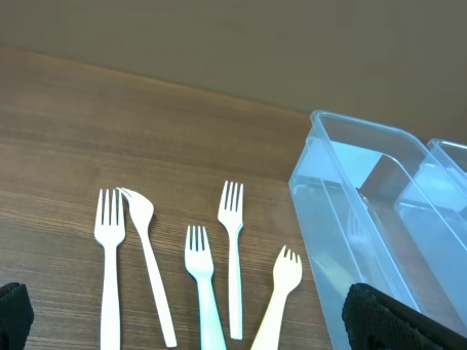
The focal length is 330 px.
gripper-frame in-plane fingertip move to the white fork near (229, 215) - 4.2 cm right; 11.5 cm down.
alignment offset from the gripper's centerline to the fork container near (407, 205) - 27.9 cm right; 14.2 cm down.
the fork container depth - 42.4 cm.
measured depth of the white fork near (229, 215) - 35.3 cm.
